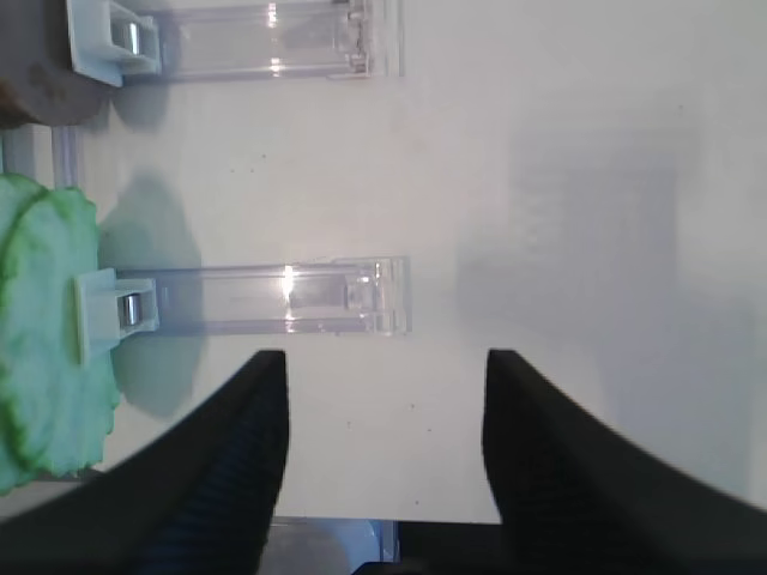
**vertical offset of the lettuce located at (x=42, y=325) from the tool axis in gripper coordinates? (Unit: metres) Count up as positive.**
-0.037

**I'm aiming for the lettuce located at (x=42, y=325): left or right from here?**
left

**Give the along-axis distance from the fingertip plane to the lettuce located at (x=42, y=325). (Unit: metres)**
0.103

